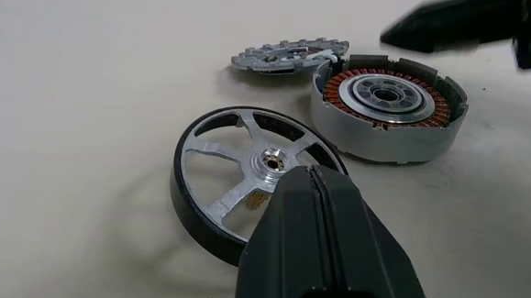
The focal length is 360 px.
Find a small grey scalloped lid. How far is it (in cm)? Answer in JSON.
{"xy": [286, 56], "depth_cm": 24.9}
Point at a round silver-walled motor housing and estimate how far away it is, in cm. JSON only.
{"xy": [386, 105], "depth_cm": 20.0}
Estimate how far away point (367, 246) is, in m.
0.064
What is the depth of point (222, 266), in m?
0.133
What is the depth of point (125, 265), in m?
0.132
